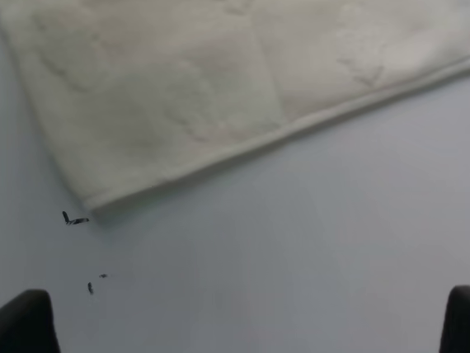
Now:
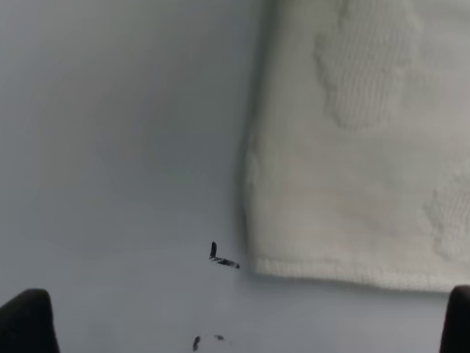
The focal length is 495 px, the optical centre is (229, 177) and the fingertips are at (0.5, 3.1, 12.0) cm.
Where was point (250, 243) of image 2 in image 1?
[76, 196]
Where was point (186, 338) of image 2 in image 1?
[80, 288]
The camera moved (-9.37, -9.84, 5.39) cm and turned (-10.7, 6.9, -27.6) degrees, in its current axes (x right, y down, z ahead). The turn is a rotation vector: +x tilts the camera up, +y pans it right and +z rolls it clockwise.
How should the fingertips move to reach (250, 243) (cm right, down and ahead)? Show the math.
Same point in image 1: (76, 196)
Lens distortion: small
With the camera's turn undone = (76, 196) rotated by (10.7, -6.9, 27.6) degrees = (37, 12)
Parallax in y = 12 - 243 = -231 px
Pixels from centre = 12 - 177 = -165 px
Depth = (focal length · move down - pixels from centre · move ahead) / parallax = (495 · (-9.84) - (-165) · 5.39) / (-231) = (-4870.8 - (-889.35)) / (-231) = -3981.45 / (-231) = 17.2 cm
Right of the camera = (x - centre x) · depth / focal length = (250 - 229) · 17.2 / 495 = 0.7 cm
Down from the camera = (y - centre y) · depth / focal length = (243 - 177) · 17.2 / 495 = 2.3 cm
From the fingertips = (right, down, depth) - fingertips = (0.7, 2.3, 17.2) - (0.5, 3.1, 12.0) = (0.2, -0.8, 5.2) cm
Between the fingers? no
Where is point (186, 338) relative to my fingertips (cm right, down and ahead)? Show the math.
Same point in image 1: (80, 288)
Lens distortion: small
With the camera's turn undone = (80, 288) rotated by (10.7, -6.9, 27.6) degrees = (2, 102)
Parallax in y = 102 - 338 = -236 px
Pixels from centre = 102 - 177 = -75 px
Depth = (focal length · move down - pixels from centre · move ahead) / parallax = (495 · (-9.84) - (-75) · 5.39) / (-236) = (-4870.8 - (-404.25)) / (-236) = -4466.55 / (-236) = 18.9 cm
Right of the camera = (x - centre x) · depth / focal length = (186 - 229) · 18.9 / 495 = -1.6 cm
Down from the camera = (y - centre y) · depth / focal length = (338 - 177) · 18.9 / 495 = 6.1 cm
From the fingertips = (right, down, depth) - fingertips = (-1.6, 6.1, 18.9) - (0.5, 3.1, 12.0) = (-2.1, 3.0, 6.9) cm
Between the fingers? no
